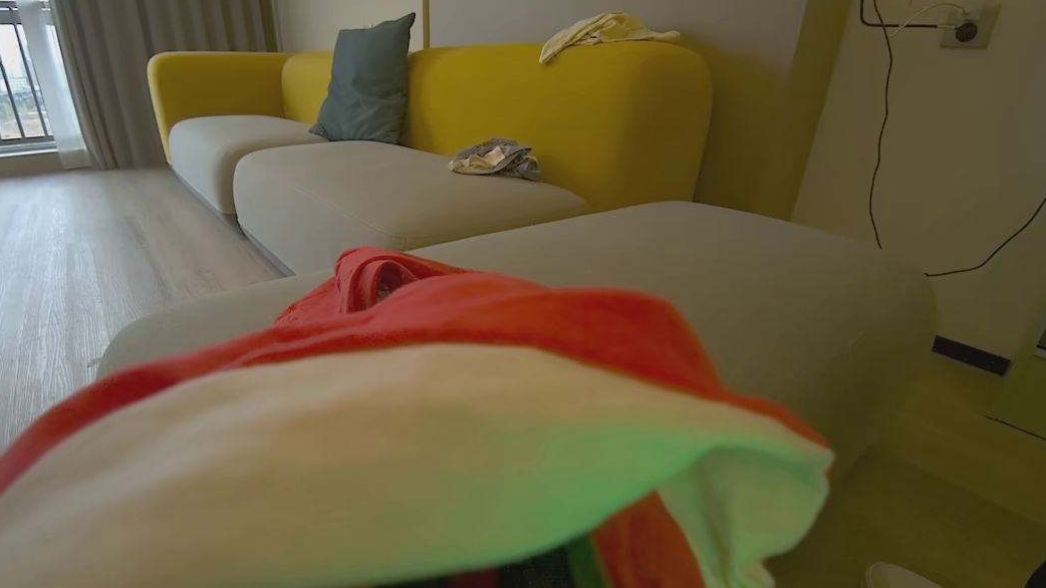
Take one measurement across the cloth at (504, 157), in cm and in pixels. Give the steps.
Actual size ≈ 19.1 cm
Edges: (457, 153), (537, 161)
Size in the image = √((537 − 457)² + (161 − 153)²) = 80 px
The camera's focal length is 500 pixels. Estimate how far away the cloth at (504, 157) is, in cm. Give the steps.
Depth = focal length × actual size ÷ size in the image = 500 × 19.1 ÷ 80 = 119.4 cm
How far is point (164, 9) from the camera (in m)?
2.882
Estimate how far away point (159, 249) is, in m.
1.699
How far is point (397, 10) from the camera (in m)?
2.152
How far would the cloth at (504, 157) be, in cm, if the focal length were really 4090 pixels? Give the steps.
Depth = focal length × actual size ÷ size in the image = 4090 × 19.1 ÷ 80 = 976.5 cm
